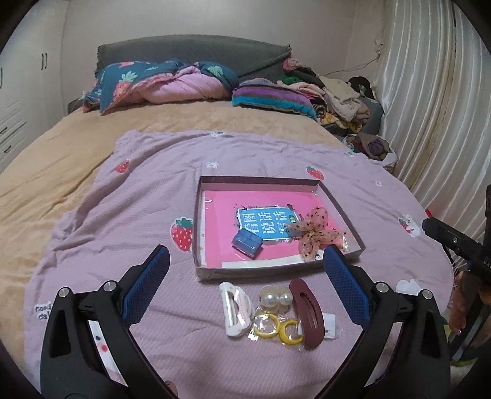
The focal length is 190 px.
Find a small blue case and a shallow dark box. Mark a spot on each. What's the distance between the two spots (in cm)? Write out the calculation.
Small blue case: pixel (246, 243), depth ~ 29.5 cm
Shallow dark box: pixel (261, 180), depth ~ 43.9 cm
Gap across the image ~ 11.8 cm
Depth gap = 43.9 - 29.5 = 14.4 cm
Total distance = sqrt(gap across the image**2 + depth gap**2) = sqrt(11.8**2 + 14.4**2) = 18.6 cm
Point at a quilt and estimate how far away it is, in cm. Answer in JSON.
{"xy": [123, 215], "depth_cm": 31.4}
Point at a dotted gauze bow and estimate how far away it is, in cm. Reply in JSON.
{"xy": [313, 235], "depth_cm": 33.2}
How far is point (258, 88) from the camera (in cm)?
111.6
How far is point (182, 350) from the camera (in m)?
0.17
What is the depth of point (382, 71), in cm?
128.8
